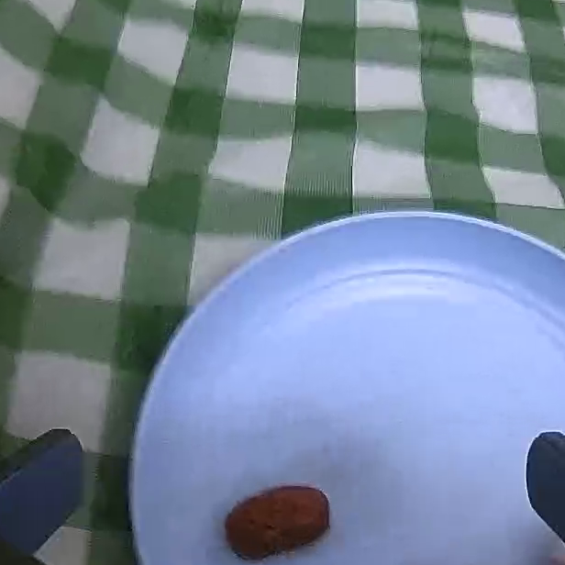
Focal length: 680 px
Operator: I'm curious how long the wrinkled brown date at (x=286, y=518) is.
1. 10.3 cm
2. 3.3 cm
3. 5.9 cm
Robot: 2
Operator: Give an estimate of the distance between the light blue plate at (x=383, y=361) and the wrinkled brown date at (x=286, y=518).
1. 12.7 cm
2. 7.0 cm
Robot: 2
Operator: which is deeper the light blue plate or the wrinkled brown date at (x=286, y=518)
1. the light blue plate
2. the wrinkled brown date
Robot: 1
